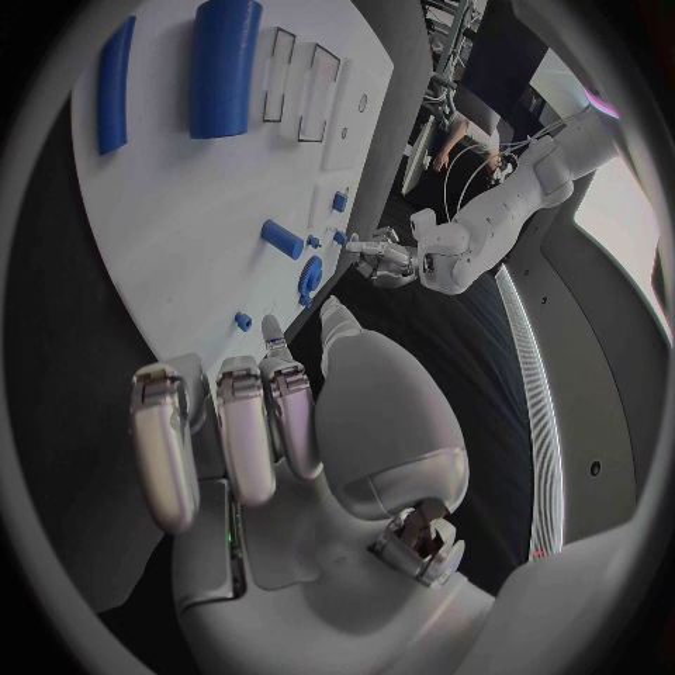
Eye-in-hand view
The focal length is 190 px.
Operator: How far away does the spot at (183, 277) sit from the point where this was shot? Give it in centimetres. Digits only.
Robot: 9.9
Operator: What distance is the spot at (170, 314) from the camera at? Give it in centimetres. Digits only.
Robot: 9.9
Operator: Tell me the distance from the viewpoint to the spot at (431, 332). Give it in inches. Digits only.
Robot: 45.4
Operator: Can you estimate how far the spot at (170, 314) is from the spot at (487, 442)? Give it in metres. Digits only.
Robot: 1.457
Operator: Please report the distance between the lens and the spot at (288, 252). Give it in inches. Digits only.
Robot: 5.7
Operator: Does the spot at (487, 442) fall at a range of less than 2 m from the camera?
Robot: yes
